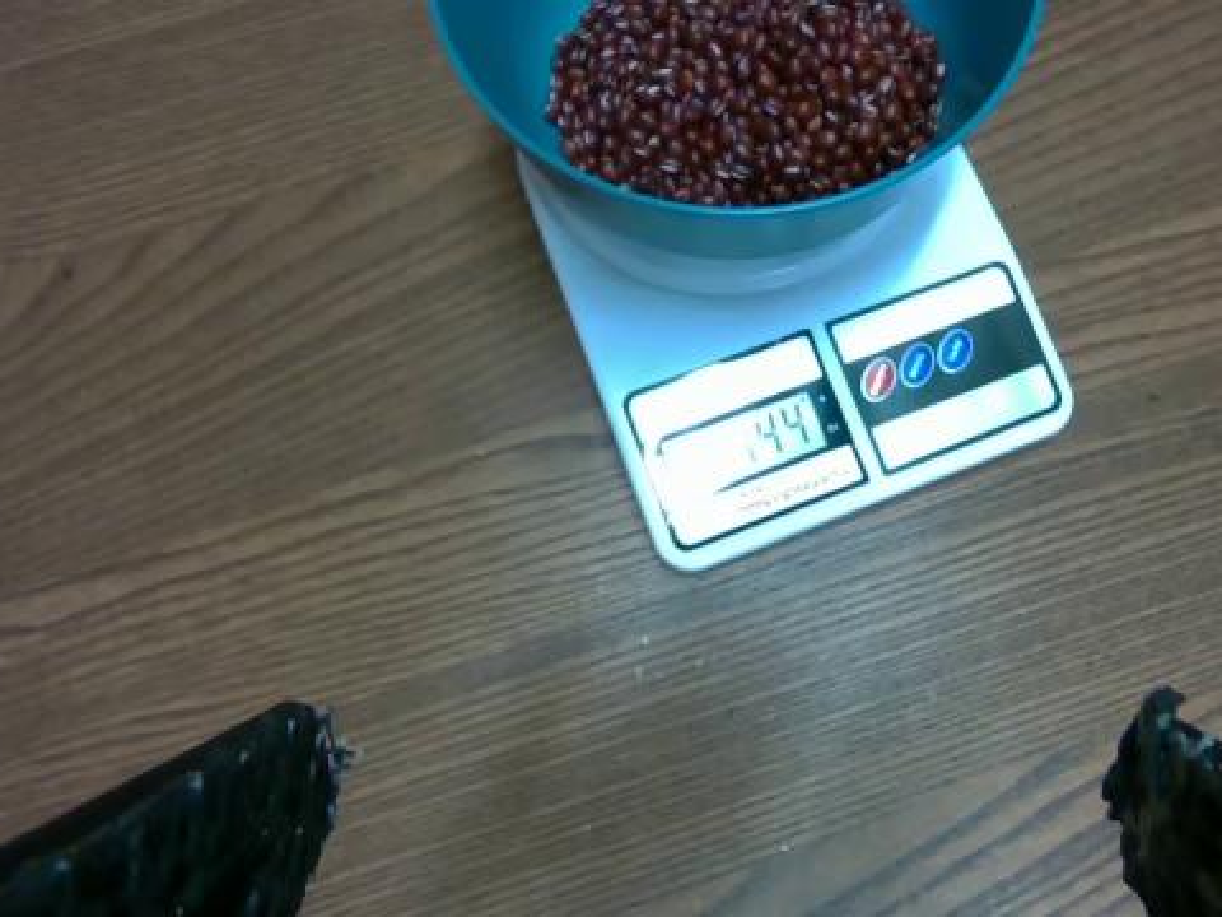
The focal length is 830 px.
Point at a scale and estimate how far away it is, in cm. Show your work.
Location: (815, 378)
Endpoints: (593, 371), (999, 222)
Size in the image = √((999 − 593)² + (371 − 222)²) = 432 px
Actual size ≈ 15.1 cm
Distance from the camera = focal length × actual size / size in the image = 830 × 15.1 / 432 = 29.0 cm
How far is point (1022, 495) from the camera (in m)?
0.292
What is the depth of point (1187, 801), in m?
0.084
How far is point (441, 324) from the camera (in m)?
0.304
